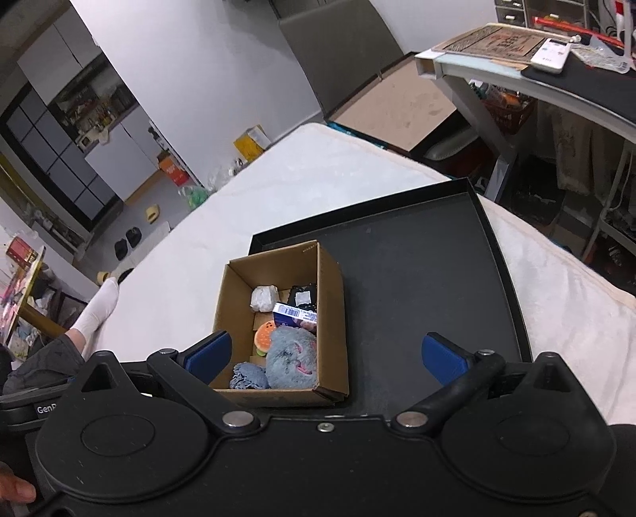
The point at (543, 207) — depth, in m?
Around 0.602 m.

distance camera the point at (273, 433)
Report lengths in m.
Its depth is about 0.052 m.

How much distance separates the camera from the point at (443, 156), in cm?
I'd estimate 58.0 cm.

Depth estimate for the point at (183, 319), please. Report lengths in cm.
56.3 cm, roughly.

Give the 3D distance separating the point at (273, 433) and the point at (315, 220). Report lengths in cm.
About 48.7 cm apart.

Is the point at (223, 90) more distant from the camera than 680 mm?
yes

